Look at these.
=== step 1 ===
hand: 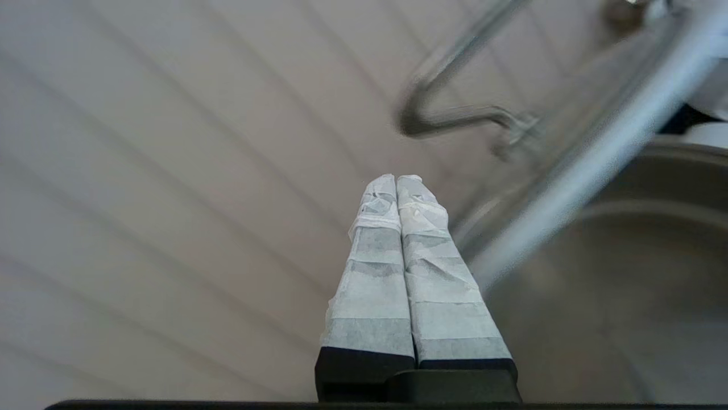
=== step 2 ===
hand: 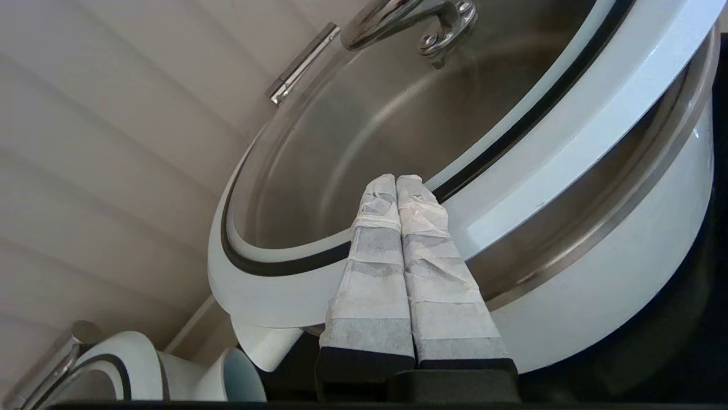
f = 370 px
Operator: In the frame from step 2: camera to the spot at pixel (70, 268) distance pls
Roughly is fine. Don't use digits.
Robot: Forty centimetres.
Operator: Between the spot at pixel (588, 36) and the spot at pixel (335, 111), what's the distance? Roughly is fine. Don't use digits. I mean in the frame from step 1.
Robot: Thirty-eight centimetres.
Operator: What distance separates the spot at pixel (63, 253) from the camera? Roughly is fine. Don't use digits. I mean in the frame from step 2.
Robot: Thirty-nine centimetres.
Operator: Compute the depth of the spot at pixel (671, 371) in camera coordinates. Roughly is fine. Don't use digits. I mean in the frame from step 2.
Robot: Nineteen centimetres.
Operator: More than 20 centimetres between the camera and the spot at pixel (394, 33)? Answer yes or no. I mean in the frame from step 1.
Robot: Yes.
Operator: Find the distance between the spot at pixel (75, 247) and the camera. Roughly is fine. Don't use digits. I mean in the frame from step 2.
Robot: Forty centimetres.
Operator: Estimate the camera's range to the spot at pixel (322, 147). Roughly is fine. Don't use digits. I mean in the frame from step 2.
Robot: Thirty-nine centimetres.
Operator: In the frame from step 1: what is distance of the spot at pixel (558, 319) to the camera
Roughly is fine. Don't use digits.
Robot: Thirty-eight centimetres.
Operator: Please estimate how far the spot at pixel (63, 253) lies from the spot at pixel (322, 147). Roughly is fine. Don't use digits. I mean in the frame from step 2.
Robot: Thirty centimetres.
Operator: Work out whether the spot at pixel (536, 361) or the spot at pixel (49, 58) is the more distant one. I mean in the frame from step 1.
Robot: The spot at pixel (536, 361).
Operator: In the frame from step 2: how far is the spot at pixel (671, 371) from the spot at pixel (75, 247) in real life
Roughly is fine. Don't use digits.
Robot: Fifty-two centimetres.
